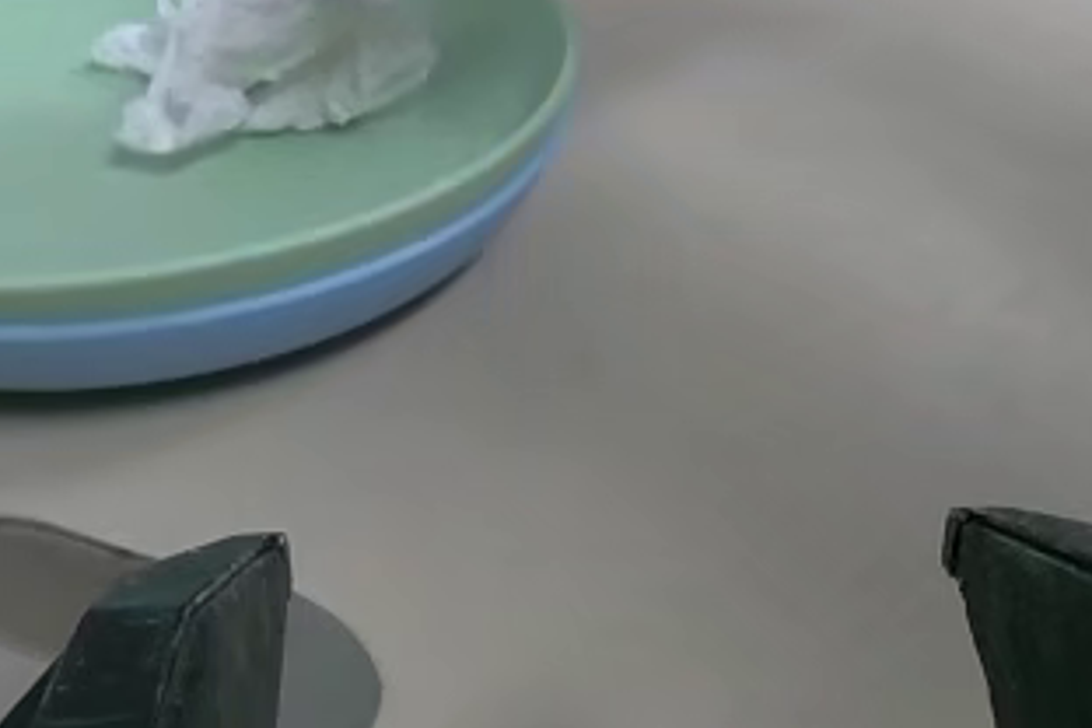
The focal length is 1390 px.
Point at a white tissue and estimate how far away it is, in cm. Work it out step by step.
Position in the image: (292, 40)
Edge pixels: (119, 69), (416, 19)
Apparent size = sqrt((416 - 119)^2 + (69 - 19)^2) = 301 px
Real size ≈ 7.2 cm
Depth = focal length * real size / apparent size = 1390 * 7.2 / 301 = 33.2 cm
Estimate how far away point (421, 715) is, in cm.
19.1
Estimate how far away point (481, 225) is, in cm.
25.5
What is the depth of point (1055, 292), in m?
0.28
